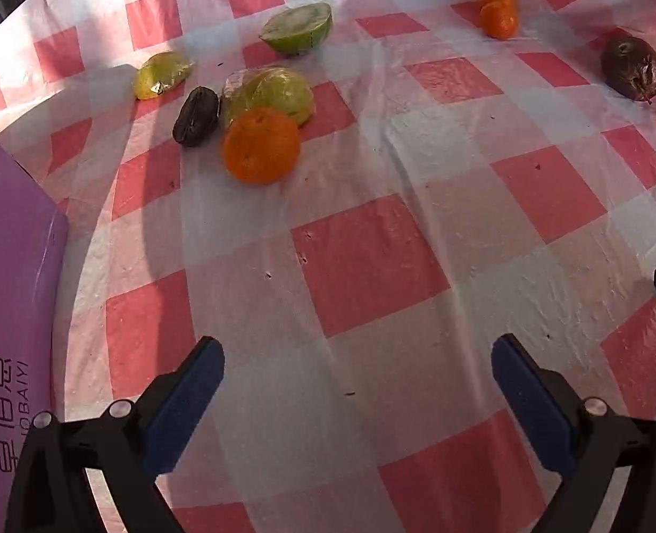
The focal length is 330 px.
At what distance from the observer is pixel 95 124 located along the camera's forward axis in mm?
244

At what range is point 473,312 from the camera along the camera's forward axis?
0.127 meters

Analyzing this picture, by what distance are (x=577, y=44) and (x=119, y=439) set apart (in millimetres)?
432

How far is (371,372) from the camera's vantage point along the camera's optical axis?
123 millimetres

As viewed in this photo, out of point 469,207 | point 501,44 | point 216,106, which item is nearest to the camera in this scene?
point 469,207

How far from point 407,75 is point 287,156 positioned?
0.400 feet

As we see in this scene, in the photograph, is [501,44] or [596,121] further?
[501,44]

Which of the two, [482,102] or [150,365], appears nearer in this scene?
[150,365]

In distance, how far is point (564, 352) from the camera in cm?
11.2

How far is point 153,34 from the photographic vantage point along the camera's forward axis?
0.763 ft

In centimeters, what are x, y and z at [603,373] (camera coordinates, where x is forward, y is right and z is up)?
(10.3, 12.2, -5.1)

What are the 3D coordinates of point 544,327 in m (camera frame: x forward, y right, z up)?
(0.118, 0.092, -0.028)

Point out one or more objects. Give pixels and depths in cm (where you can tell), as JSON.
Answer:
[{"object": "small dark fruit", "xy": [196, 116], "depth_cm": 17.3}, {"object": "red-checked tablecloth", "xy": [371, 265], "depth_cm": 14.2}, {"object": "wrinkled dark-red fruit", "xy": [632, 67]}, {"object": "wrapped green fruit", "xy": [273, 92], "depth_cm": 16.6}]

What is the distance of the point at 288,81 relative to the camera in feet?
0.559

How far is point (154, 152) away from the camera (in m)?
0.201

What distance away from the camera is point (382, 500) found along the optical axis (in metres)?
0.100

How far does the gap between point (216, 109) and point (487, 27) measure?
9.75 inches

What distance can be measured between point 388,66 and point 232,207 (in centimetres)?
15.7
